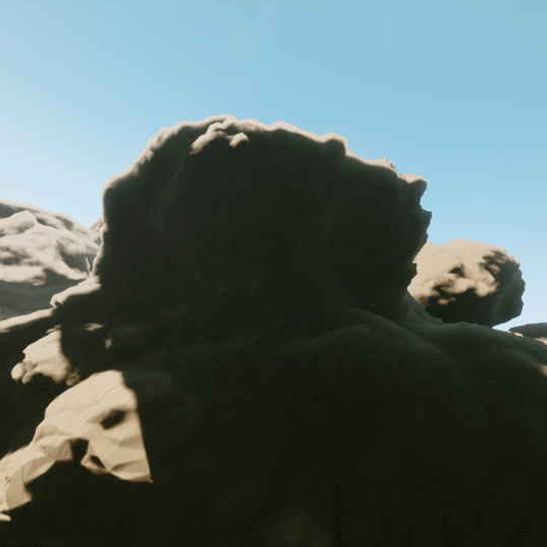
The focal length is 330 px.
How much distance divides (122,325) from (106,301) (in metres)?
3.30

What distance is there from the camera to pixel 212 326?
30991 mm

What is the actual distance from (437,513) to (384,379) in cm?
884

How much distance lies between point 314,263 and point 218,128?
614 inches

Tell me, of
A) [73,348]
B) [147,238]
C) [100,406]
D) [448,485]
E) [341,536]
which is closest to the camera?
[448,485]

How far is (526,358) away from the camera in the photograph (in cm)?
2254

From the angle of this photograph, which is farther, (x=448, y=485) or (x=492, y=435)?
(x=492, y=435)

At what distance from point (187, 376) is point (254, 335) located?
6625 millimetres

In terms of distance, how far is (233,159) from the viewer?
94.3 feet

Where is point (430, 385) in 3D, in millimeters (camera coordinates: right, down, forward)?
(11657, 8281, 23431)

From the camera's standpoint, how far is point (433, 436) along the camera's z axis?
20158 mm

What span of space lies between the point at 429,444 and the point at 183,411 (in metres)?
16.4

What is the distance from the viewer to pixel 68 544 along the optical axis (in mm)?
19398

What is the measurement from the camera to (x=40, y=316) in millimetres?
30175

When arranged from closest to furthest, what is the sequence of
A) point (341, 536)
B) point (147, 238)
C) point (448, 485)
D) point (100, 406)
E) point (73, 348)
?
point (448, 485) < point (341, 536) < point (100, 406) < point (73, 348) < point (147, 238)

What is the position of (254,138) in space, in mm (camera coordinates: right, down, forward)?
(-1630, -12203, 29838)

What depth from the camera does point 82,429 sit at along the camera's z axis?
21.0 m

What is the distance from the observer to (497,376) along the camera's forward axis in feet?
74.4

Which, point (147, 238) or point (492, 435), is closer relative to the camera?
point (492, 435)

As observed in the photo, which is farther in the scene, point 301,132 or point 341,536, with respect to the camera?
point 301,132

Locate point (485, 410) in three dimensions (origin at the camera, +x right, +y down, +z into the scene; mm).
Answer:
(14006, 9052, 20595)

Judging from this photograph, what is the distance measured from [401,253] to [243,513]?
1112 inches

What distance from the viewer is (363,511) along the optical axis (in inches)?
772
